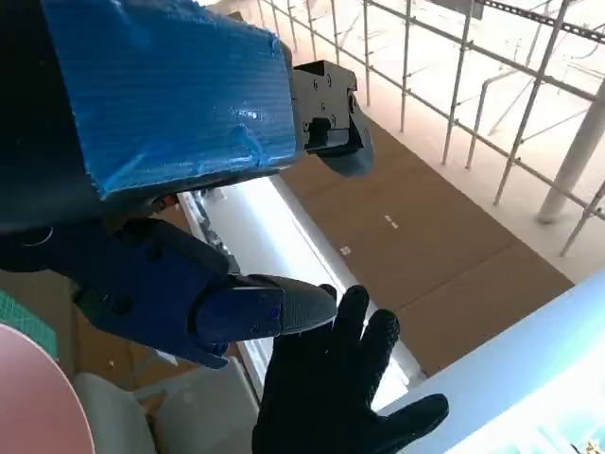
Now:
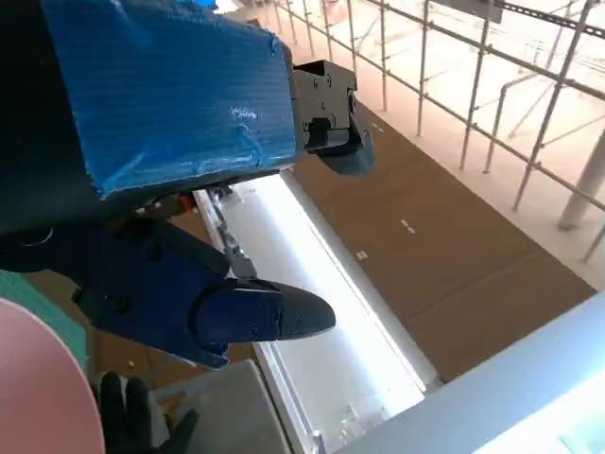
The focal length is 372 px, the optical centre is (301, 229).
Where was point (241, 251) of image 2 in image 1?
[224, 247]
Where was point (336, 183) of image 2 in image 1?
[319, 178]
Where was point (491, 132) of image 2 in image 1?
[472, 128]
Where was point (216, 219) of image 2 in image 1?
[199, 216]
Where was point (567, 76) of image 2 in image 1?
[546, 72]
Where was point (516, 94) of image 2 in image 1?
[497, 90]
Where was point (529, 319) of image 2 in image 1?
[510, 311]
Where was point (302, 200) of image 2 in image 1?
[285, 196]
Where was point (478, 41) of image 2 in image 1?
[460, 37]
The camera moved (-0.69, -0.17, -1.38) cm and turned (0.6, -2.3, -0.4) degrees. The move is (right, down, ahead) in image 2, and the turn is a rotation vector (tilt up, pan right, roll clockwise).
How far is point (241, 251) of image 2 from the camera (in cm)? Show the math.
In image 1: (224, 247)
Lens distortion: small
Corrected for the turn = (224, 247) rotated by (-0.6, 2.3, 0.4) degrees = (239, 250)
Parallax in x = 239 - 241 = -2 px, too small to triangulate
Estimated depth ≈ 257.6 cm
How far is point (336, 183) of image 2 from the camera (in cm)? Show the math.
In image 1: (319, 178)
Lens distortion: small
Corrected for the turn = (319, 178) rotated by (-0.6, 2.3, 0.4) degrees = (334, 182)
Parallax in x = 334 - 336 = -2 px, too small to triangulate
Estimated depth ≈ 272.1 cm
